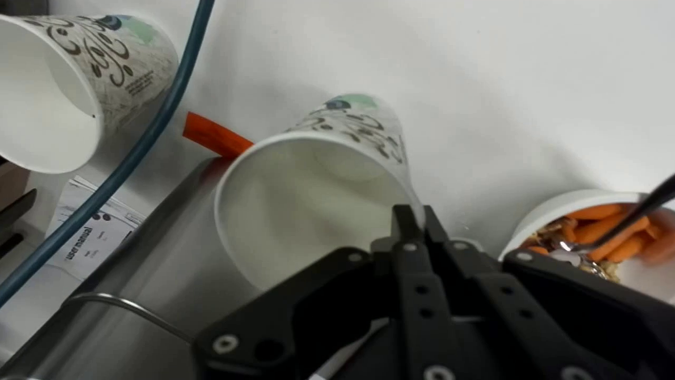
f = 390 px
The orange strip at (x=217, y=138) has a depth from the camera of 33.5cm.
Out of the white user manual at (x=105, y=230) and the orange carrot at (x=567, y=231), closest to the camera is the orange carrot.
